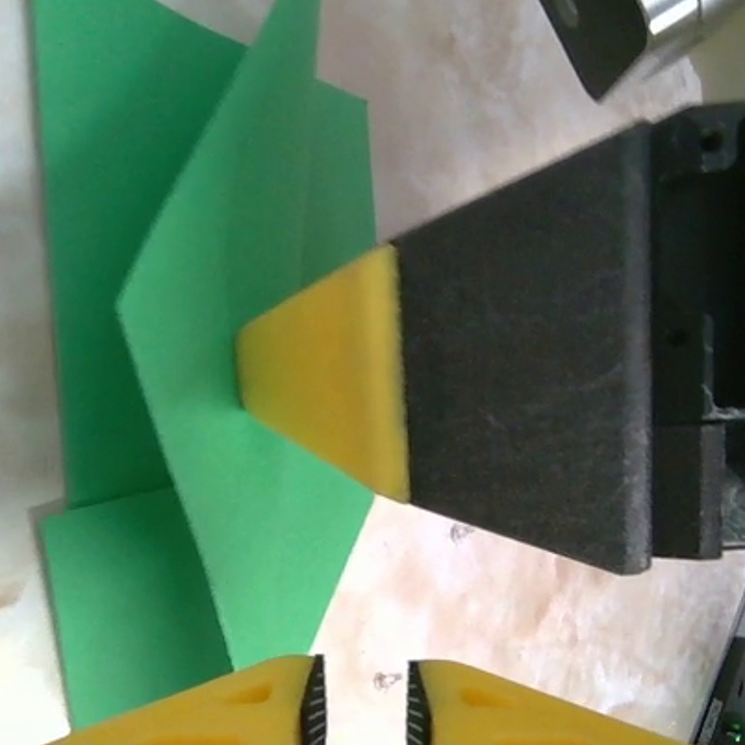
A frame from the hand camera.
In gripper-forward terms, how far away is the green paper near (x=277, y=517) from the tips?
Around 6.4 cm.
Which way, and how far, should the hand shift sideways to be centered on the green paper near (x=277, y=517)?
Left: 2.0 cm.
